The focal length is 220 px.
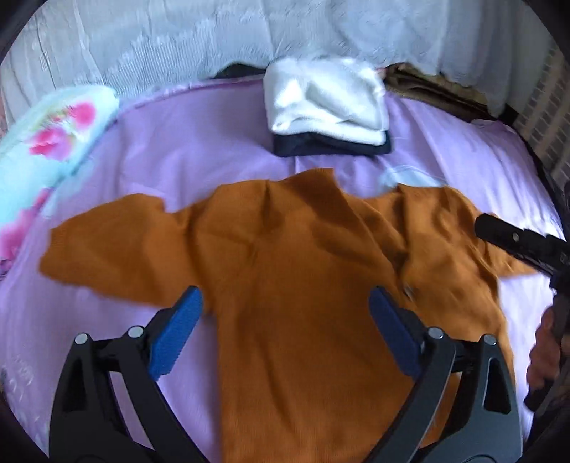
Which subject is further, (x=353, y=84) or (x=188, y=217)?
(x=353, y=84)

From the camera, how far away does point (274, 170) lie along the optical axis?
0.882ft

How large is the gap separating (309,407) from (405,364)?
0.297 feet

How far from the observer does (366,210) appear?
201 millimetres

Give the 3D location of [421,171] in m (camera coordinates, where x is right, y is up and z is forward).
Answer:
(0.211, 0.084, 0.282)

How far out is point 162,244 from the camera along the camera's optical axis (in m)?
0.169

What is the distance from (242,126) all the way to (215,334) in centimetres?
30.0

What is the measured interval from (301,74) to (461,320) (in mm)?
347

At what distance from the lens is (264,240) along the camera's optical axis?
183 millimetres

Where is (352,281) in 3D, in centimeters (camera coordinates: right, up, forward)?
(5.5, -4.5, 16.7)

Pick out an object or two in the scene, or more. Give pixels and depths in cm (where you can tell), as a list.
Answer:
- folded white garment [328,103]: 24.8 cm
- floral pillow [46,142]
- purple bed sheet [177,150]: 27.1 cm
- orange knitted cardigan [303,249]: 17.9 cm

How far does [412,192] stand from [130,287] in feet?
1.024

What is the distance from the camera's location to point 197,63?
40.6cm

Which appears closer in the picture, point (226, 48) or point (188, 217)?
point (188, 217)

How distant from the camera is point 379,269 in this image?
0.170 metres

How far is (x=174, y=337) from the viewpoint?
7.5 cm

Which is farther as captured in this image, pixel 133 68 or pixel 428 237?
pixel 133 68

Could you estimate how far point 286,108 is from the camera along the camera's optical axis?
243mm
